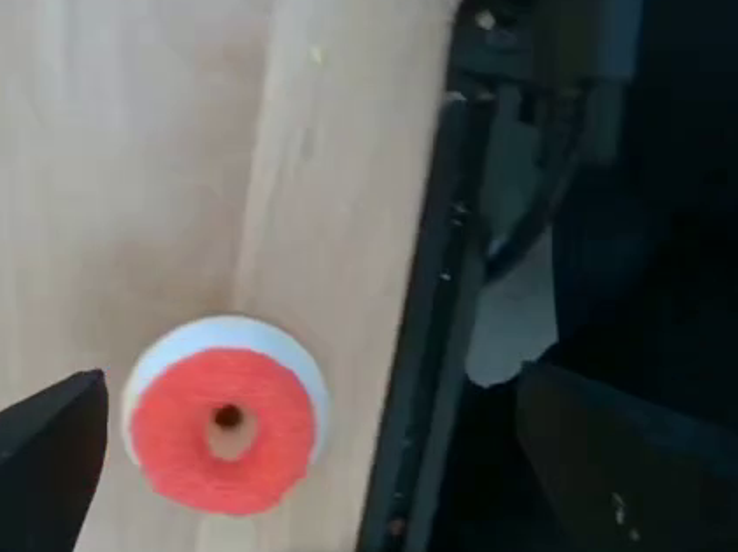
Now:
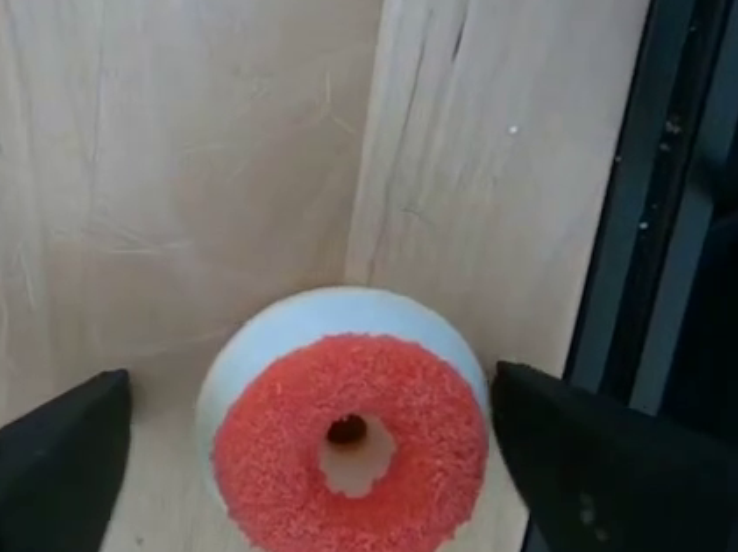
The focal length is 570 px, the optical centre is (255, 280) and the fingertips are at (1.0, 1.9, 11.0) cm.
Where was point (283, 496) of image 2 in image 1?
[177, 459]
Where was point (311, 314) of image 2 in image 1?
[201, 335]
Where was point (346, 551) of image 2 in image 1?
[220, 496]
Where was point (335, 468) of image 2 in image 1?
[219, 441]
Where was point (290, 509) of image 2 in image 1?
[182, 467]
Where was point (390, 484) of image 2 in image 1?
[252, 451]
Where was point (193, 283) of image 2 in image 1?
[125, 310]
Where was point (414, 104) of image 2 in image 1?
[281, 191]
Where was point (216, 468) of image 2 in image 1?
[132, 438]
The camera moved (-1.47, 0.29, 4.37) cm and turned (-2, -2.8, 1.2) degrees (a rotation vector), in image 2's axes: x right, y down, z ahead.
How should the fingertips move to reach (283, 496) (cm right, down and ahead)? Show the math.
Same point in image 1: (177, 459)
Lens distortion: small
Without the rotation = (177, 459) rotated by (2, 2.8, -1.2) degrees = (209, 438)
Shift in x = 209 - 283 = -74 px
Pixels from centre = 209 - 255 = -46 px
Depth = (focal length · move right - pixels from centre · move ahead) / shift = (570 · (-1.47) - (-46) · 4.37) / (-74) = (-837.9 - (-201.02)) / (-74) = -636.88 / (-74) = 8.6 cm
Right of the camera = (x - centre x) · depth / focal length = (283 - 255) · 8.6 / 570 = 0.4 cm
Down from the camera = (y - centre y) · depth / focal length = (496 - 280) · 8.6 / 570 = 3.3 cm
Offset = (right, down, depth) - fingertips = (0.4, 3.3, 8.6) - (1.0, 1.9, 11.0) = (-0.6, 1.4, -2.4) cm
Between the fingers? maybe
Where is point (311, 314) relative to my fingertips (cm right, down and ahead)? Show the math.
Same point in image 1: (201, 335)
Lens distortion: small
Without the rotation = (201, 335) rotated by (2, 2.8, -1.2) degrees = (230, 316)
Shift in x = 230 - 311 = -81 px
Pixels from centre = 230 - 255 = -25 px
Depth = (focal length · move right - pixels from centre · move ahead) / shift = (570 · (-1.47) - (-25) · 4.37) / (-81) = (-837.9 - (-109.25)) / (-81) = -728.65 / (-81) = 9.0 cm
Right of the camera = (x - centre x) · depth / focal length = (311 - 255) · 9.0 / 570 = 0.9 cm
Down from the camera = (y - centre y) · depth / focal length = (314 - 280) · 9.0 / 570 = 0.5 cm
Offset = (right, down, depth) - fingertips = (0.9, 0.5, 9.0) - (1.0, 1.9, 11.0) = (-0.1, -1.4, -2.0) cm
Between the fingers? no
